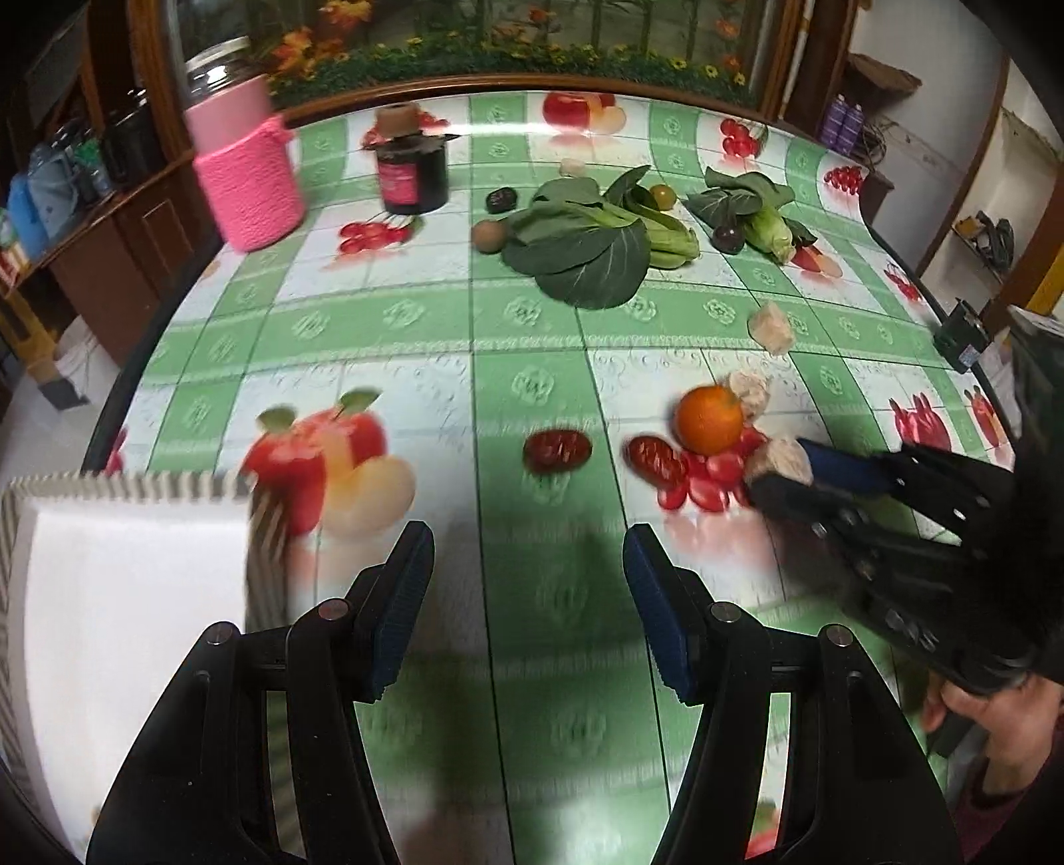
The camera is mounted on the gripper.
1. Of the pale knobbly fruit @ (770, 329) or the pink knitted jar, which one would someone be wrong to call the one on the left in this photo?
the pale knobbly fruit
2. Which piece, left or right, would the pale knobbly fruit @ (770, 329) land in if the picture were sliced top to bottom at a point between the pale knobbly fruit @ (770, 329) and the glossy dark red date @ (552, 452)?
right
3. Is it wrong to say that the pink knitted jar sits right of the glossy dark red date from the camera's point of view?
yes
